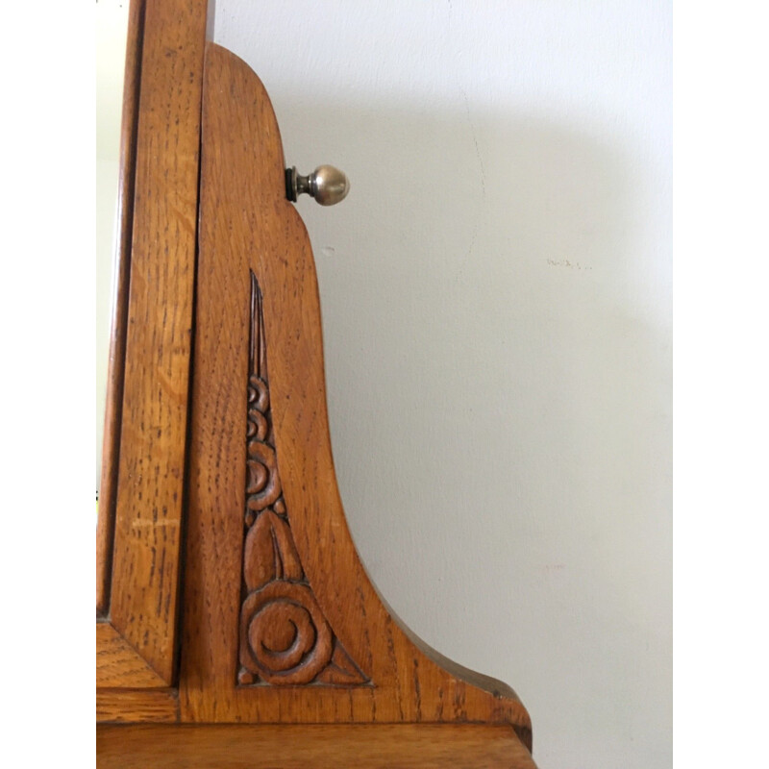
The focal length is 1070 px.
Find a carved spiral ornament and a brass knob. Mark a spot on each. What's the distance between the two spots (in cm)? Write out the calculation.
Carved spiral ornament: at (278, 561), depth ≈ 50.8 cm
Brass knob: at (318, 185), depth ≈ 52.2 cm
Difference in the image plane ≈ 18.3 cm
Depth difference = 52.2 − 50.8 = 1.4 cm
Distance = √(difference in the image plane² + depth difference²) = √(18.3² + 1.4²) = 18.4 cm
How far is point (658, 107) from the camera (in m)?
0.73
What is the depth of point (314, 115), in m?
0.70
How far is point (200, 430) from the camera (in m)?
0.50
